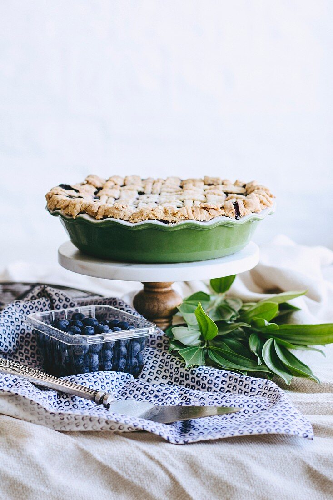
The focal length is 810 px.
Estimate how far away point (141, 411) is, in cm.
77.8
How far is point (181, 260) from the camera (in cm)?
89.3
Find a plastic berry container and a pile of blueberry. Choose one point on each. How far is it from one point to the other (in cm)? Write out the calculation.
Plastic berry container: at (92, 344), depth ≈ 83.1 cm
Pile of blueberry: at (92, 351), depth ≈ 83.6 cm
Difference in the image plane ≈ 0.8 cm
Depth difference = 83.6 - 83.1 = 0.5 cm
Straight-line distance = √(difference in the image plane² + depth difference²) = √(0.8² + 0.5²) = 0.9 cm
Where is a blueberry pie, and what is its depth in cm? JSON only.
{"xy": [160, 199], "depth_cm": 97.3}
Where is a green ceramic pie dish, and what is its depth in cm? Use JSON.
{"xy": [161, 237], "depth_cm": 86.9}
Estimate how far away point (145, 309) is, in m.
0.97
